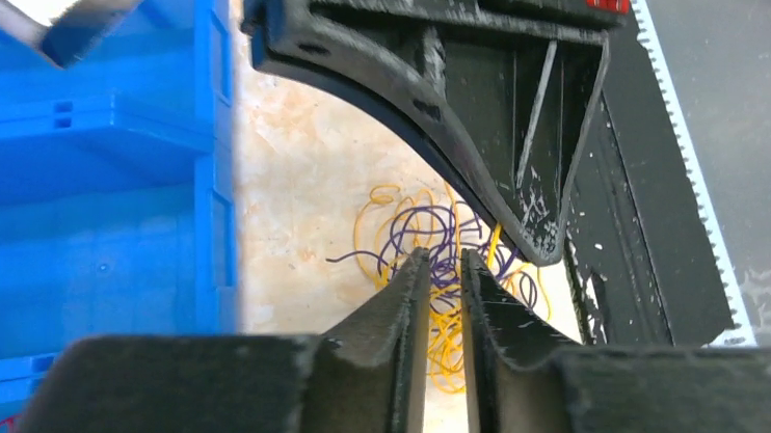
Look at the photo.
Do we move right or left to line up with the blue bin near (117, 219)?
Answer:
left
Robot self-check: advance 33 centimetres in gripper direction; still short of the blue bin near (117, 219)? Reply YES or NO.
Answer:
NO
